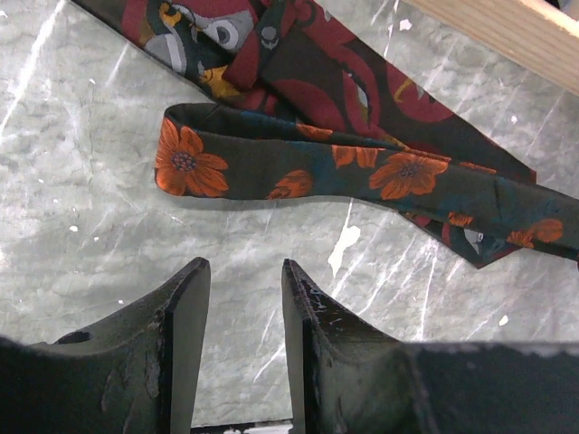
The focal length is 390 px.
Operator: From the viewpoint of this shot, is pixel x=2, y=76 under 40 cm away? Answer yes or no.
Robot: yes
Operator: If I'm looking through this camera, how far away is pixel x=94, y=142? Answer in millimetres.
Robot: around 173 mm
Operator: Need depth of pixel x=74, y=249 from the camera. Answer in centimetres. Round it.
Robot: around 18 cm
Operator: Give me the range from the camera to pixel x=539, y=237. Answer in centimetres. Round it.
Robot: around 24 cm
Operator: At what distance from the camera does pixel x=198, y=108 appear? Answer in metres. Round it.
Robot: around 0.18 m
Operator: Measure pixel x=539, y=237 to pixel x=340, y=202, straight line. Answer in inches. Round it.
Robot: around 5 in
